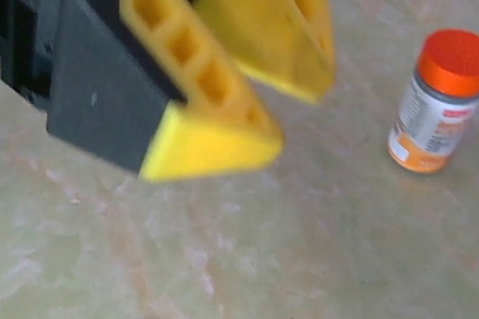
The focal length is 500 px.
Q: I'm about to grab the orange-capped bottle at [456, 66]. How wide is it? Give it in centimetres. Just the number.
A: 4.9
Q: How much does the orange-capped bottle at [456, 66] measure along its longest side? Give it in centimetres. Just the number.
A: 11.1
